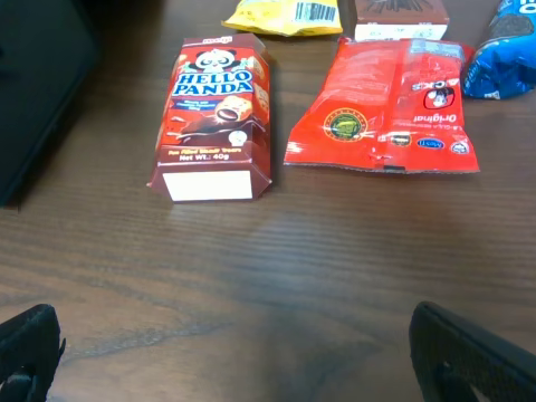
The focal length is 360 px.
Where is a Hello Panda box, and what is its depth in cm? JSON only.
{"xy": [211, 168], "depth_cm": 21.3}
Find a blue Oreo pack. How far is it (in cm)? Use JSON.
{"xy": [504, 74], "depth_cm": 26.2}
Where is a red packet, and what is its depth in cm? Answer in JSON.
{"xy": [380, 124], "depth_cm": 23.0}
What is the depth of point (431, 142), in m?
0.215
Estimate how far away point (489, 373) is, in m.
0.067
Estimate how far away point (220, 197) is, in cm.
24.1
